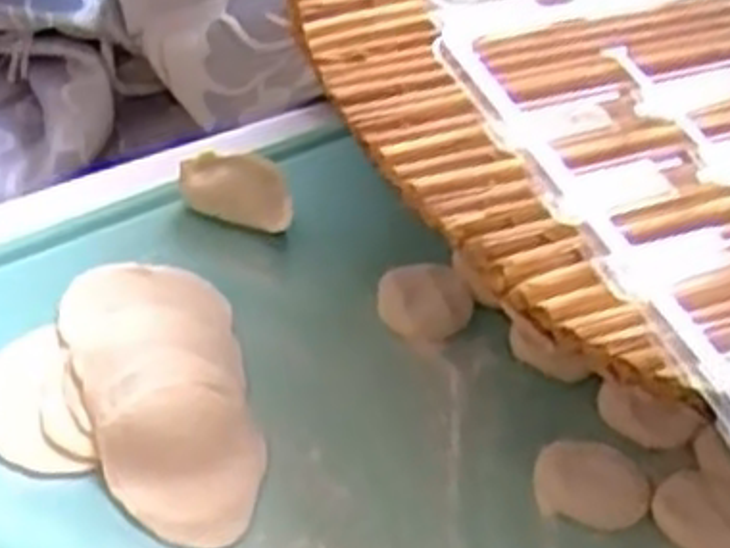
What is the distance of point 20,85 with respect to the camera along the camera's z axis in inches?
28.38

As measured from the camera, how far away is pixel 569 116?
0.47 m

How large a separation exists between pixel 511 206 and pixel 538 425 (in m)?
0.13

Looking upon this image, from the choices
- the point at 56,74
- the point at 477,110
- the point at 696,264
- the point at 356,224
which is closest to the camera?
the point at 696,264

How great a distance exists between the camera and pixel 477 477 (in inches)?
19.74

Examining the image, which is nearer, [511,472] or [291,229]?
[511,472]

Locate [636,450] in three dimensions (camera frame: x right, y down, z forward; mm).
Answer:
(105, 68, 516)

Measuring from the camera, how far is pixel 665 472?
50.9cm

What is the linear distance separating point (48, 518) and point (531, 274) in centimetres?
19.1

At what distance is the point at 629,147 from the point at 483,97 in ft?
0.18

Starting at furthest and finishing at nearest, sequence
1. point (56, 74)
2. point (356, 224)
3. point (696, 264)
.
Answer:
point (56, 74) → point (356, 224) → point (696, 264)

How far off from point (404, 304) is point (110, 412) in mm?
137

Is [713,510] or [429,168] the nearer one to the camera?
[429,168]

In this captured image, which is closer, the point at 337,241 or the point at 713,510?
the point at 713,510

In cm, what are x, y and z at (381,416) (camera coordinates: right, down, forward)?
(0.6, 5.6, 51.1)

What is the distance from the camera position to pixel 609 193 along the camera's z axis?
0.44 m

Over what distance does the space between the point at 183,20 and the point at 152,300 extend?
210 mm

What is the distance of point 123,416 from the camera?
0.47 m

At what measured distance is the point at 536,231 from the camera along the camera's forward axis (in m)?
0.42

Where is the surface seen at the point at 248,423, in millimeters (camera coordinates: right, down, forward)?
(-44, 56, 485)

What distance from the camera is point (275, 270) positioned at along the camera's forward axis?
21.98 inches

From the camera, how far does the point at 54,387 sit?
0.48 metres

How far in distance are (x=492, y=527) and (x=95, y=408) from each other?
0.503ft
